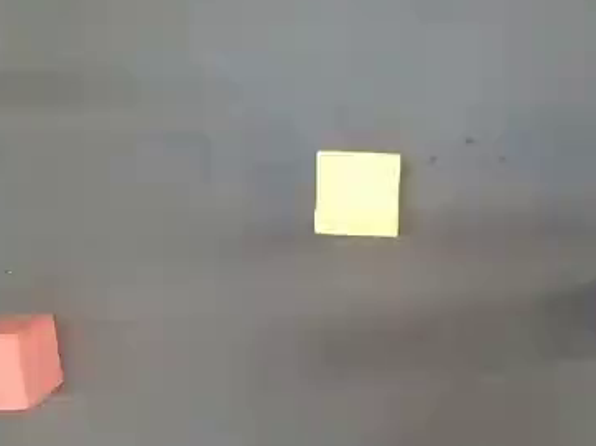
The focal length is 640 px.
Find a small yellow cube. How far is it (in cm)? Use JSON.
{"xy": [356, 204], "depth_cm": 46.6}
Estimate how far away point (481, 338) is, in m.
0.545
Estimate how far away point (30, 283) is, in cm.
54.6
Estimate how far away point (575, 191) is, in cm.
52.1
